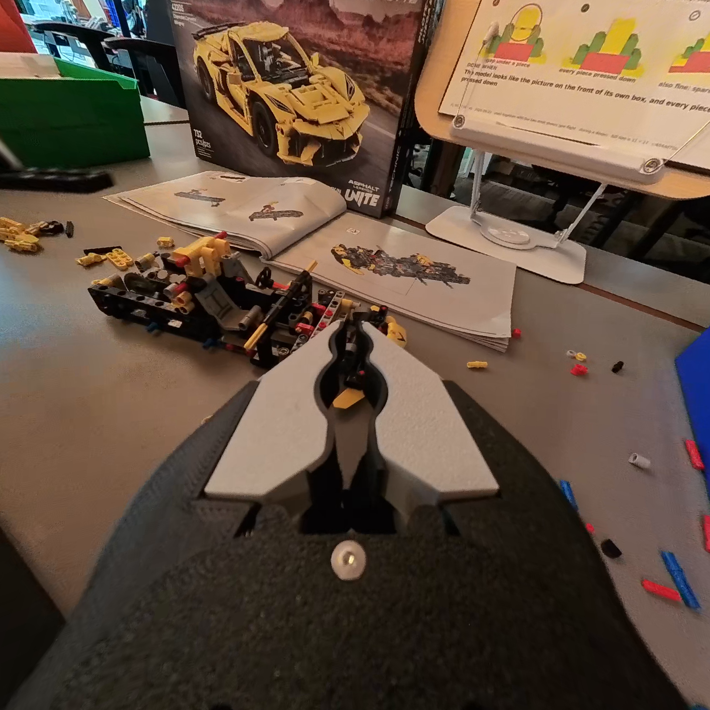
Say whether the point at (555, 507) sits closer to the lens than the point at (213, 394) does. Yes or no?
yes
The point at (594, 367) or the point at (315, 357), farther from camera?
The point at (594, 367) is farther.
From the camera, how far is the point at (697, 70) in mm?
About 260mm.
